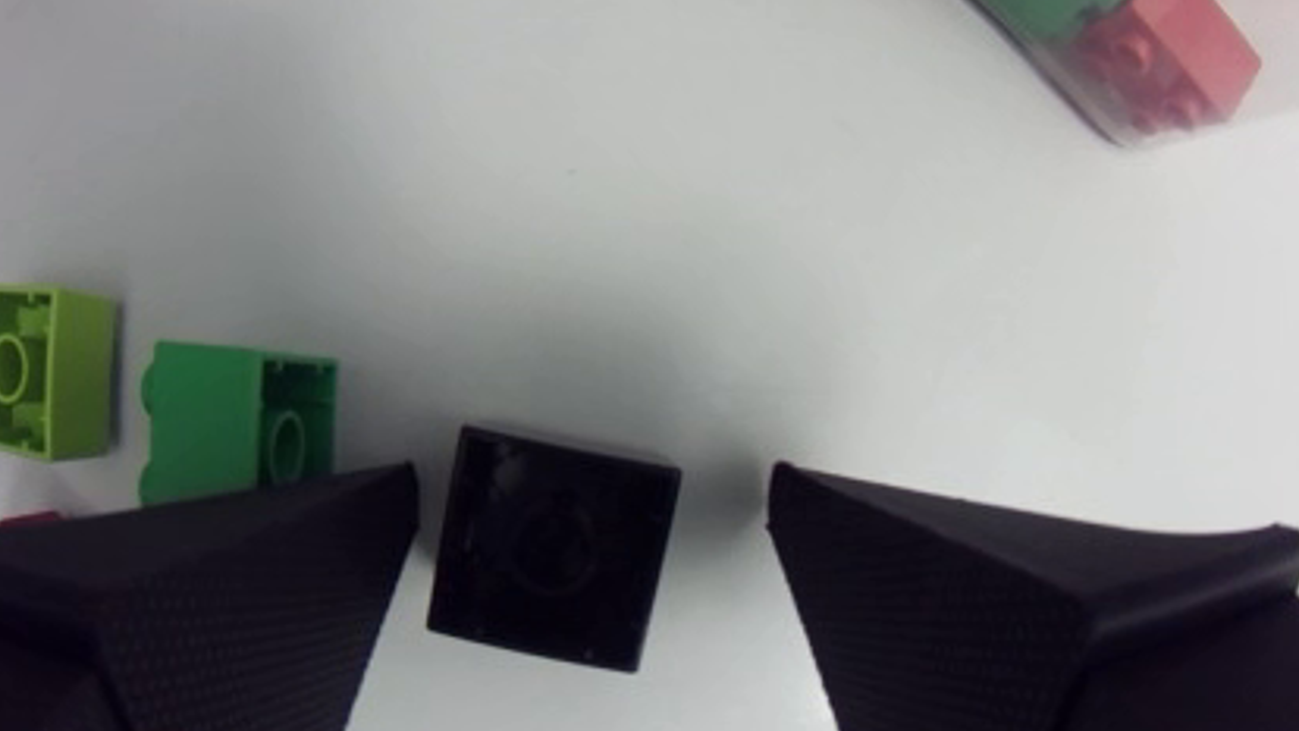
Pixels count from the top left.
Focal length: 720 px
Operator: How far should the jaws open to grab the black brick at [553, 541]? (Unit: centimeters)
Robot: 3.1
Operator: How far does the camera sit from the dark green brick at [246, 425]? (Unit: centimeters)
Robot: 8.9
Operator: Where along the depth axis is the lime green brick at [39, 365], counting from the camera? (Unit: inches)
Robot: 4.1
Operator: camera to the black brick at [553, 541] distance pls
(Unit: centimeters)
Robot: 9.7
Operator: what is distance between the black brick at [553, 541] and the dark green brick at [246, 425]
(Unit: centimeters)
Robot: 4.6
